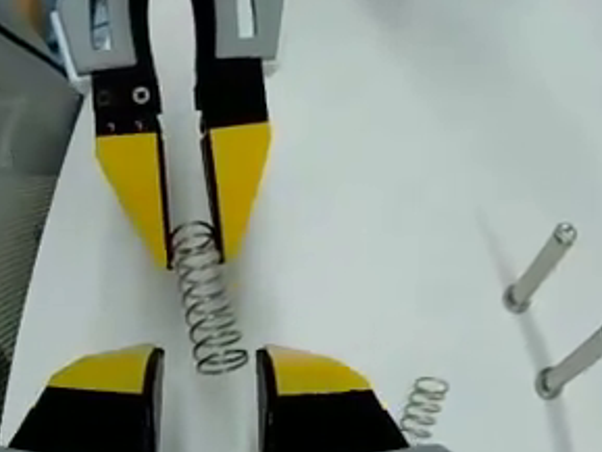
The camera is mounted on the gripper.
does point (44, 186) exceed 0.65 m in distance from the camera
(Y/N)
N

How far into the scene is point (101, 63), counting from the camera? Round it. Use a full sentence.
Point (101, 63) has a depth from the camera of 0.12 m.

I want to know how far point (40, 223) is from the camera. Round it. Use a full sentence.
Point (40, 223) lies at roughly 0.27 m from the camera.

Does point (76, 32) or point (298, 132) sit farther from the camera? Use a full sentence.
Of the pair point (76, 32) and point (298, 132), the one farther out is point (298, 132).

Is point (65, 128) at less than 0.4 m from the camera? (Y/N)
Y

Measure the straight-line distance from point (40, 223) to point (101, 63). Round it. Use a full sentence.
distance from point (40, 223) to point (101, 63) is roughly 0.19 m

